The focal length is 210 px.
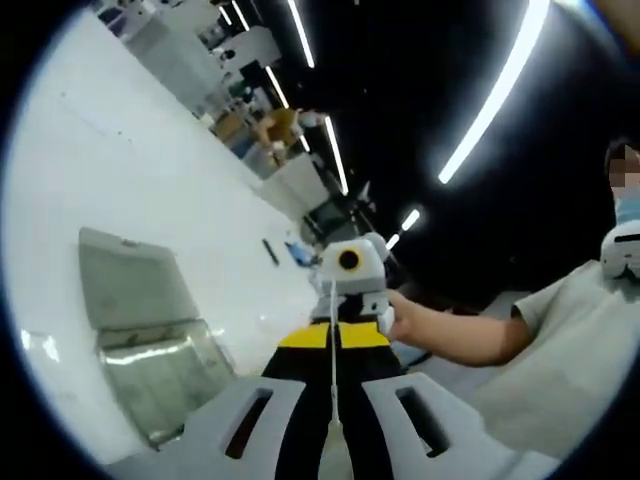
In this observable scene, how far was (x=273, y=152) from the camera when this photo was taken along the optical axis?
156.1 centimetres

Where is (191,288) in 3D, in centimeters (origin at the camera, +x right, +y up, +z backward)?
(-23.3, -9.5, -29.5)

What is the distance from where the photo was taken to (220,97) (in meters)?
2.06

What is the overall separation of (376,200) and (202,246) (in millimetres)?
5165

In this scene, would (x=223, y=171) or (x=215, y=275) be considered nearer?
(x=215, y=275)

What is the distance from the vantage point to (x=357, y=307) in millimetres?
220

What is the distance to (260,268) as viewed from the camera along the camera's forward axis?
62.3 cm

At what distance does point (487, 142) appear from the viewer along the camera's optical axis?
1865 mm

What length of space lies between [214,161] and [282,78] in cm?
430.9

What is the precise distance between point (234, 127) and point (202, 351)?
4.33 m

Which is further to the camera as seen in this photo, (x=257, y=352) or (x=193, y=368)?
(x=257, y=352)

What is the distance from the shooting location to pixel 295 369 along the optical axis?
64 mm

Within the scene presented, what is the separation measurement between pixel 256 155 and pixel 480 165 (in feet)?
8.75

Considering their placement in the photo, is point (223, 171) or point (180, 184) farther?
point (223, 171)

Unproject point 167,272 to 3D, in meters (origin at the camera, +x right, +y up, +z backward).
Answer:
(-0.234, -0.058, -0.237)

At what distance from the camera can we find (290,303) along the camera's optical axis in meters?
0.66

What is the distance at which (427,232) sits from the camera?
4.44m
